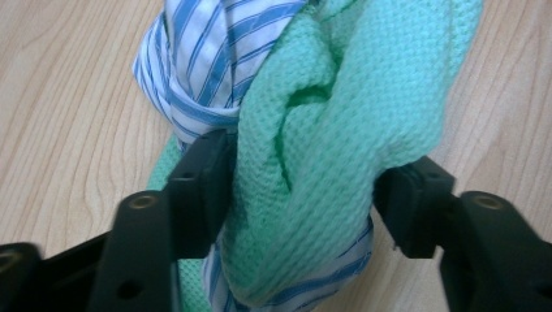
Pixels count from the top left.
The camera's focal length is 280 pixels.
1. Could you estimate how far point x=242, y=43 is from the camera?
about 8.7 centimeters
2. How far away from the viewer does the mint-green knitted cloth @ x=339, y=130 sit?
about 7.1 centimeters
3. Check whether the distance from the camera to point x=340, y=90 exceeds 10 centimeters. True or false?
false
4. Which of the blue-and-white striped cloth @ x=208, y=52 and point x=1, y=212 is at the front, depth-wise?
the blue-and-white striped cloth @ x=208, y=52
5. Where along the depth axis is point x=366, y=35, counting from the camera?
about 7.2 centimeters
